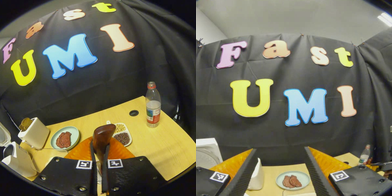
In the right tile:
<question>Nearer to camera: the spot at pixel x=258, y=88, or the spot at pixel x=242, y=28?</question>
<answer>spot at pixel x=258, y=88</answer>
<question>Nearer to camera: the spot at pixel x=228, y=49, or the spot at pixel x=216, y=100?</question>
<answer>spot at pixel x=216, y=100</answer>
<question>Along the viewing direction, how far away is the spot at pixel x=253, y=67 in cm? Round it. Just the number.</question>
<answer>85</answer>
<question>Give me the range from the camera to the spot at pixel x=295, y=146. Use cm. Round it. Just the number.</question>
<answer>80</answer>
<question>Judging from the image, how far is the spot at pixel x=268, y=116 from the spot at pixel x=216, y=100 in cm? Round it. Just the number.</question>
<answer>50</answer>
<question>Depth reading at the spot at pixel x=268, y=116 in cm? Round it. Just the number.</question>
<answer>80</answer>
